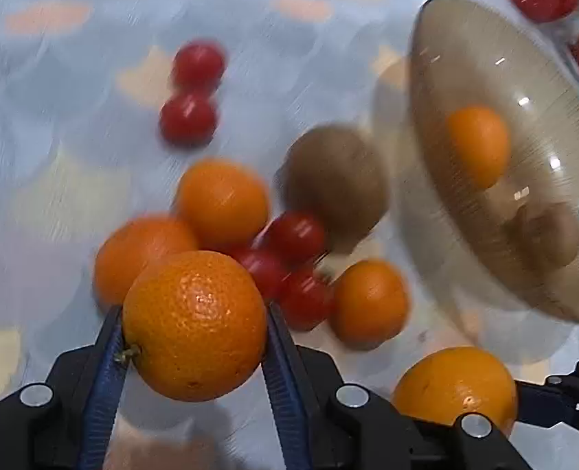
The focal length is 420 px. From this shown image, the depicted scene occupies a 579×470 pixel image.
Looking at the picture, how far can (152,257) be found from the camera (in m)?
0.15

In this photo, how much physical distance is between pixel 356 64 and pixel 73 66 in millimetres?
202

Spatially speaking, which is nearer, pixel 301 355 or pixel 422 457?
pixel 422 457

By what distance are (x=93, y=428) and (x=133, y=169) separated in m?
0.15

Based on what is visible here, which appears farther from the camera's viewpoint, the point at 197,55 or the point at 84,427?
the point at 197,55

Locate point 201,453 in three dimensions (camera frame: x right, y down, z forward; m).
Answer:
(-0.034, 0.097, 0.167)

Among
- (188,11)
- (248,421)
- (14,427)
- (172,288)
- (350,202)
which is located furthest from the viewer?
(188,11)

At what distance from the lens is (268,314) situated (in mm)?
119

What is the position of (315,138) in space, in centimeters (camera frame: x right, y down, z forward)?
(1.4, -4.7, 20.6)

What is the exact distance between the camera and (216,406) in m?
0.18

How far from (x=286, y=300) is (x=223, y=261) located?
88 mm

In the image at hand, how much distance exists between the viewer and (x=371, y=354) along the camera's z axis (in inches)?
8.69

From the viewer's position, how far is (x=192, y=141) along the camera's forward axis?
21.4cm

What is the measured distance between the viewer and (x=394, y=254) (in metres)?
0.25

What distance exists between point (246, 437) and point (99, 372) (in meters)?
0.11

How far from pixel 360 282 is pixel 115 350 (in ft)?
0.42

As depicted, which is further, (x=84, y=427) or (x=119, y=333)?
(x=119, y=333)

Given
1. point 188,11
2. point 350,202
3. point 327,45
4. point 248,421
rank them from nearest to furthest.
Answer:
point 248,421
point 350,202
point 188,11
point 327,45

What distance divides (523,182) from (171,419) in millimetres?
345

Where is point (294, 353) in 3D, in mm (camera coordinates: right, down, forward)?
(2, 29, 102)

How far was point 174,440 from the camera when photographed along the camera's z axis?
164mm

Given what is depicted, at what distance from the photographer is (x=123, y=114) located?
0.21 metres

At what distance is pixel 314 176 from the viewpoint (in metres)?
0.20
